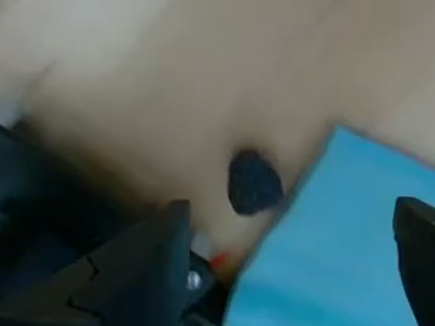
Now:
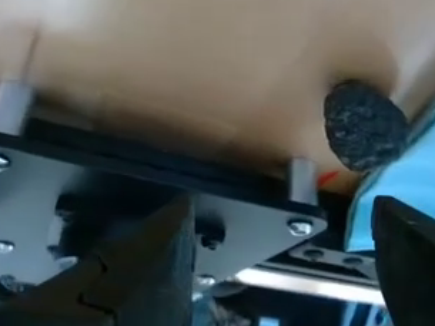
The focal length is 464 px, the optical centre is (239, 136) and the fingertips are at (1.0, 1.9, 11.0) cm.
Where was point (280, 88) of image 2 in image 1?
[200, 153]
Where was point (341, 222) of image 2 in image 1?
[221, 305]
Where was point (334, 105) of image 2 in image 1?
[237, 168]
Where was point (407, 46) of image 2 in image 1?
[285, 134]
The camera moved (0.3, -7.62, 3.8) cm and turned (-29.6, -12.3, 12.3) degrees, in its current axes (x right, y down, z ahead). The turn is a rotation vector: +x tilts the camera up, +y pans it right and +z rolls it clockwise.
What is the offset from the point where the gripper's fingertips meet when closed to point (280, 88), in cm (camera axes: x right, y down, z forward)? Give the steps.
Match in image 1: (200, 153)
Lens distortion: small
Without the rotation = (200, 153) rotated by (29.6, 12.3, -12.3) degrees = (279, -107)
Shift in y = -107 - 88 = -195 px
Pixels from centre = -107 - 136 = -243 px
Depth = (focal length * move down - pixels from centre * move ahead) / shift = (464 * (-7.62) - (-243) * 3.8) / (-195) = (-3535.68 - (-923.4)) / (-195) = -2612.28 / (-195) = 13.4 cm
Right of the camera = (x - centre x) * depth / focal length = (280 - 239) * 13.4 / 464 = 1.2 cm
Down from the camera = (y - centre y) * depth / focal length = (88 - 136) * 13.4 / 464 = -1.4 cm
From the fingertips = (right, down, depth) - fingertips = (1.2, -1.4, 13.4) - (1.0, 1.9, 11.0) = (0.2, -3.3, 2.4) cm
Between the fingers? no
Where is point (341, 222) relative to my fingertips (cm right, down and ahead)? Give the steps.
Match in image 1: (221, 305)
Lens distortion: small
Without the rotation = (221, 305) rotated by (29.6, 12.3, -12.3) degrees = (331, 48)
Shift in y = 48 - 222 = -174 px
Pixels from centre = 48 - 136 = -88 px
Depth = (focal length * move down - pixels from centre * move ahead) / shift = (464 * (-7.62) - (-88) * 3.8) / (-174) = (-3535.68 - (-334.4)) / (-174) = -3201.28 / (-174) = 18.4 cm
Right of the camera = (x - centre x) * depth / focal length = (341 - 239) * 18.4 / 464 = 4.0 cm
Down from the camera = (y - centre y) * depth / focal length = (222 - 136) * 18.4 / 464 = 3.4 cm
From the fingertips = (right, down, depth) - fingertips = (4.0, 3.4, 18.4) - (1.0, 1.9, 11.0) = (3.0, 1.5, 7.4) cm
Between the fingers? no
